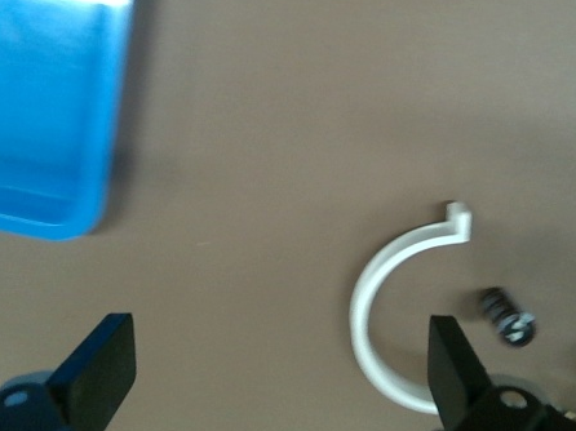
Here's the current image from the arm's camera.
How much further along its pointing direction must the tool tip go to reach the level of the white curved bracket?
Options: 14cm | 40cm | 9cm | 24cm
24cm
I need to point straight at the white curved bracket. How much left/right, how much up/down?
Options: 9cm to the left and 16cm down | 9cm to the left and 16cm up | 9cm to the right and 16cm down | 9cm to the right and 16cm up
9cm to the right and 16cm down
